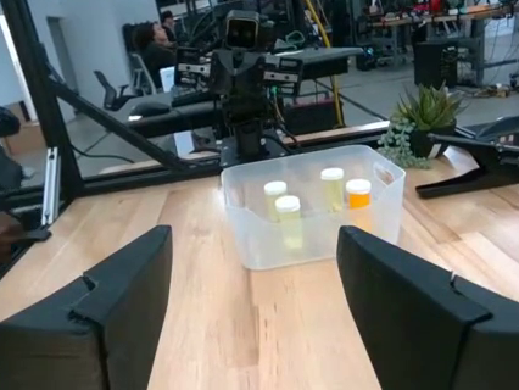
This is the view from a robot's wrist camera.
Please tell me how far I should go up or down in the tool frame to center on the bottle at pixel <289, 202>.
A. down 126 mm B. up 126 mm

A. down 126 mm

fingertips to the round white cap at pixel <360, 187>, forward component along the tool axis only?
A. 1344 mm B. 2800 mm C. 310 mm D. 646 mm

C. 310 mm

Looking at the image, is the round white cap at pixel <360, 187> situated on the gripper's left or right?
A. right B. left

A. right

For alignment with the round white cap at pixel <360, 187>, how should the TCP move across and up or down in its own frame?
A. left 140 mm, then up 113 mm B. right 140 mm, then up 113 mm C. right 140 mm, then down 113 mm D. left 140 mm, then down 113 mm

C. right 140 mm, then down 113 mm

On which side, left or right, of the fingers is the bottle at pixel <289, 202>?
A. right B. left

A. right

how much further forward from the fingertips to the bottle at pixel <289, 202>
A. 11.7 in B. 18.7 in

A. 11.7 in

